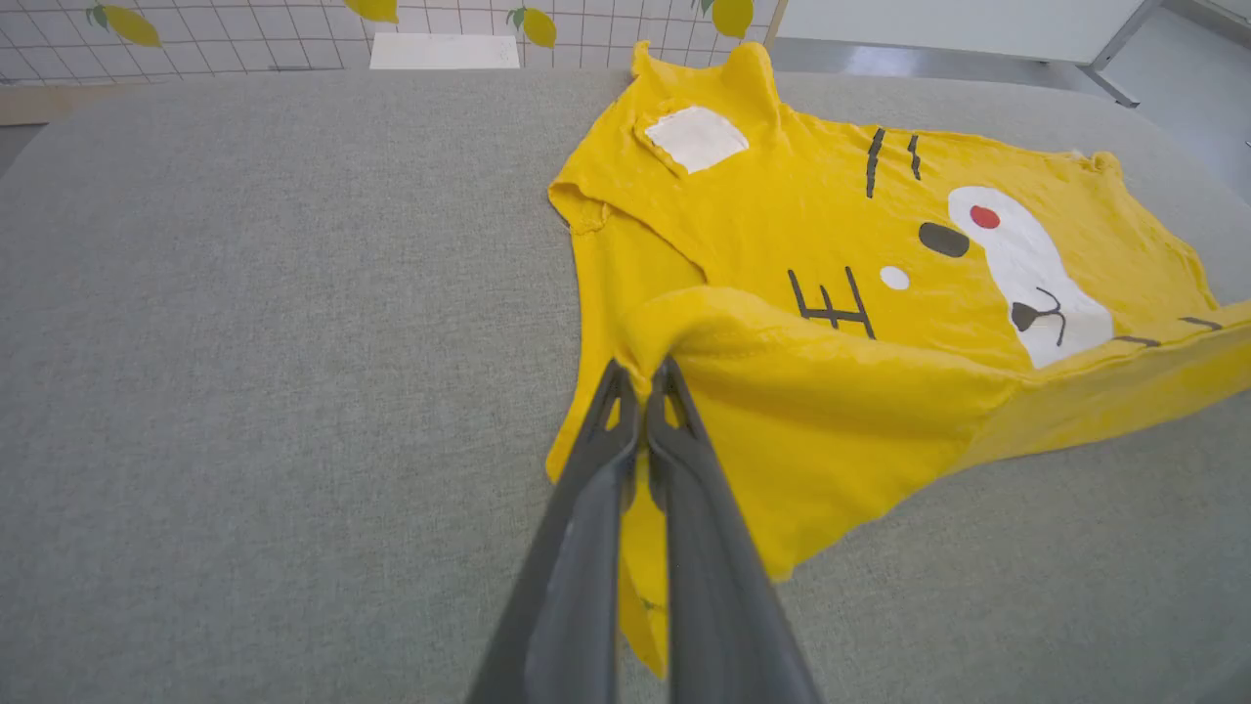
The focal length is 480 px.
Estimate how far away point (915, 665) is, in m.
0.187
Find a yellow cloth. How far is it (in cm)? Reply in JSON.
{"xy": [979, 245], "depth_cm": 30.2}
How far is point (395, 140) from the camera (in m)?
0.289
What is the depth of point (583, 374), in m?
0.217
